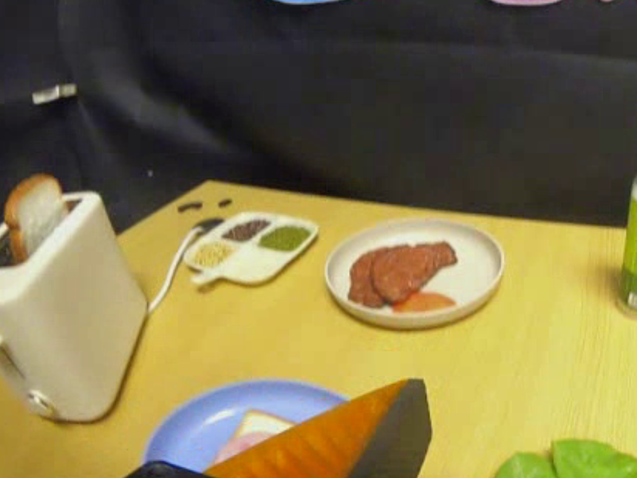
Which would the camera see as farther away: point 416,396 or point 497,75? Reply in plain English. Answer: Point 497,75 is the farther one.
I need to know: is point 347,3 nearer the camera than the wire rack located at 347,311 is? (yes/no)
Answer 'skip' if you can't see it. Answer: skip
